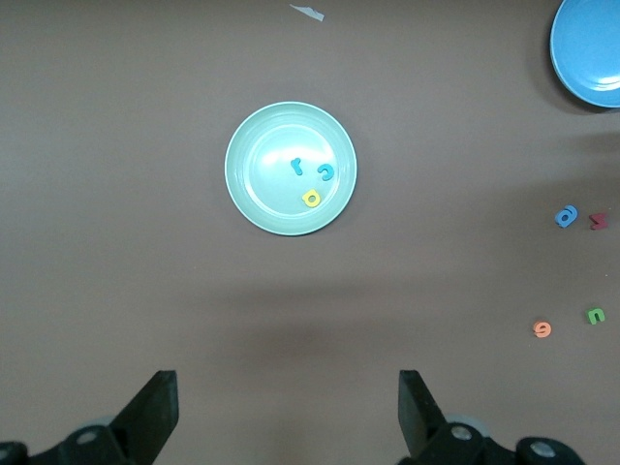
Operator: Locate the green plate and estimate the distance from the camera (centimetres). (Use "can't see it" if it's out of view.)
Robot: [253, 193], 58.1 centimetres
Operator: Under 29 centimetres from the camera, the surface at [274, 308]? (Y/N)
Robot: N
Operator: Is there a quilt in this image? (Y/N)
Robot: N
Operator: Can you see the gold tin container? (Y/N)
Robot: N
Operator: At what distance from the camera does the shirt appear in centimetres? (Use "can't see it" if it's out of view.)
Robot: can't see it
